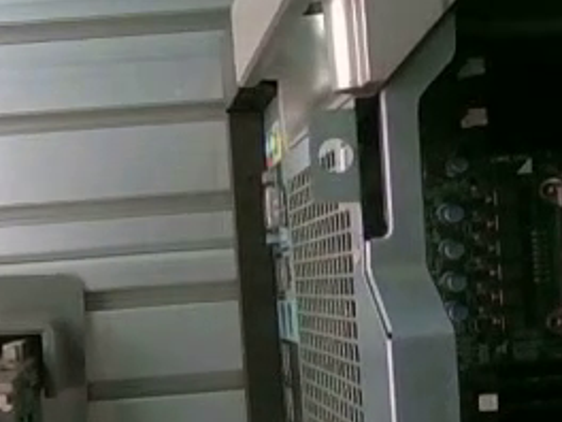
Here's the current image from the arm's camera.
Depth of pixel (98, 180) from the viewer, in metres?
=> 0.365
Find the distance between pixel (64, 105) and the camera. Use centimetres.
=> 36.5
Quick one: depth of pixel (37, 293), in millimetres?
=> 352
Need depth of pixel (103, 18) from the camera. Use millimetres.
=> 371
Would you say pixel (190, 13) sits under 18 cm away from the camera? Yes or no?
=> no
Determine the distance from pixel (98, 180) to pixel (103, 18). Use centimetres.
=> 7.1
